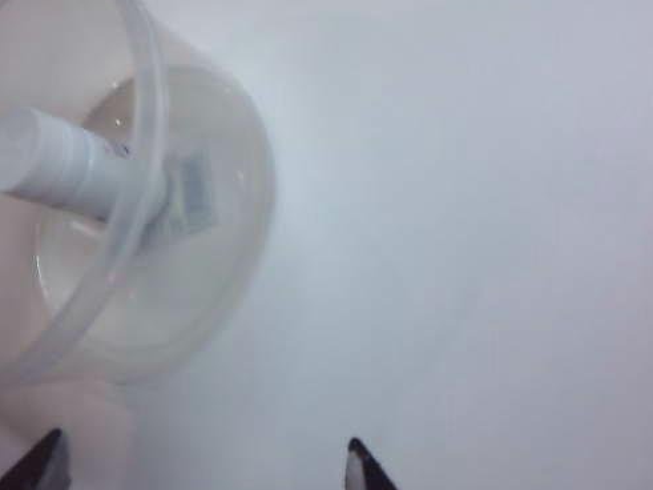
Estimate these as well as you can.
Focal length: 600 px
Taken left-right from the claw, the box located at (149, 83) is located 1.0 inches left.
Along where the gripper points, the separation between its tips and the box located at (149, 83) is 4.0 inches.
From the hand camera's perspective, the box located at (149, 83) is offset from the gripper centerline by 0.8 inches up.
